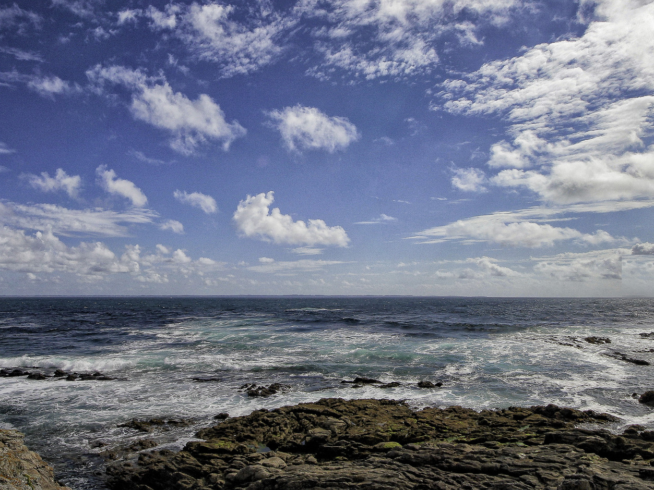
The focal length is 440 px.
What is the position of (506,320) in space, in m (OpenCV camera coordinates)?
(27.08, 11.63, 66.36)

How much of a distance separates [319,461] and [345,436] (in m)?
1.72

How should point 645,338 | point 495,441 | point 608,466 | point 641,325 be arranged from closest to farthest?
point 608,466, point 495,441, point 645,338, point 641,325

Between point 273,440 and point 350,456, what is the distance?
3.15 meters

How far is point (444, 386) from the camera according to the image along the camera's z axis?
23.9 metres

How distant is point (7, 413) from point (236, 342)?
74.1ft

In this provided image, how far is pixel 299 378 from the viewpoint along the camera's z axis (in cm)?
2577

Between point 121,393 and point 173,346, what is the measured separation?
55.0 ft

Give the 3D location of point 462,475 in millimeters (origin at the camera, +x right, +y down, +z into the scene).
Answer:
(3170, 5383, 10290)

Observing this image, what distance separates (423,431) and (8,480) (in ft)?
38.0

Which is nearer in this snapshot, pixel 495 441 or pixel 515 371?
pixel 495 441

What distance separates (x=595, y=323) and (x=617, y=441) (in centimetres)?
5932

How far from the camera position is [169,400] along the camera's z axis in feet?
68.0

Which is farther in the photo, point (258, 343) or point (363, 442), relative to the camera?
point (258, 343)

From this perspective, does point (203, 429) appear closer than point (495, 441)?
No

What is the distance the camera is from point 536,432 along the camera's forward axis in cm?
1493

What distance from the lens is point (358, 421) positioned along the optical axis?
16631mm

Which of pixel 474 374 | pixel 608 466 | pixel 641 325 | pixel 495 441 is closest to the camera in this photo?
pixel 608 466

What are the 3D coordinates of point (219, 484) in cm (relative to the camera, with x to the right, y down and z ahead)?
(-265, 599, 1113)

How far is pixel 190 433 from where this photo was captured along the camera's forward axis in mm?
16278

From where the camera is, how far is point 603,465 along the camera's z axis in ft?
34.4

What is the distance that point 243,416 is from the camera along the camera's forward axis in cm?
1745

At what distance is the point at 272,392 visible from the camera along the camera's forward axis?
72.7 feet
